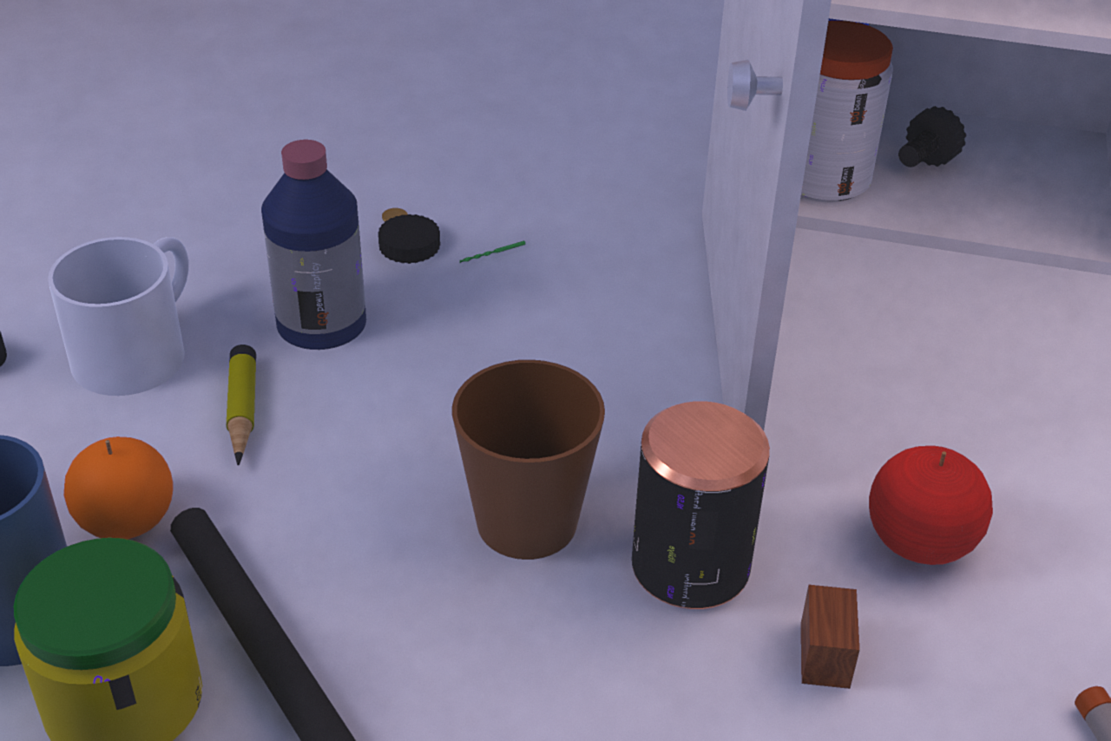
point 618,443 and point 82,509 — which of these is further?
point 618,443

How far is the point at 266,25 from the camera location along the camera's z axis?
4.721 ft

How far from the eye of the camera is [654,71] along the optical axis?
138.6 cm

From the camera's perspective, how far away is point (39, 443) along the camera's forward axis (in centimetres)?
98.3

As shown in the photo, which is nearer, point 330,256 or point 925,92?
point 330,256

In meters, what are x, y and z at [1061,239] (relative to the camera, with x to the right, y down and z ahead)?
(0.405, -0.105, 1.170)

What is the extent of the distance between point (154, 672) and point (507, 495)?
0.225 meters

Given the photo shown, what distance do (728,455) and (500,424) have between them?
0.165 metres

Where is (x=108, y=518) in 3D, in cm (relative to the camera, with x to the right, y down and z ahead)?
(-27.1, 8.9, 88.3)

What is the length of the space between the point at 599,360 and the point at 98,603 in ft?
1.399

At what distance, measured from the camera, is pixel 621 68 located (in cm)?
138.8

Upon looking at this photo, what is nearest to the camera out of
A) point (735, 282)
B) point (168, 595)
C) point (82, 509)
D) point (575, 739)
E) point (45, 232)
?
point (168, 595)

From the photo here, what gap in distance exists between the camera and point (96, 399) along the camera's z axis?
101.8cm

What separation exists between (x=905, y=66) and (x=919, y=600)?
1.915 ft

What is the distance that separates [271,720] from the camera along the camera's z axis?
2.684 ft

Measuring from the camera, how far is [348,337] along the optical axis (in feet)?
3.505

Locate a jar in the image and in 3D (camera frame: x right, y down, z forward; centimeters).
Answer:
(848, 112), at (22.9, -20.2, 114.1)

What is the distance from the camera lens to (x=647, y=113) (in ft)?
4.355
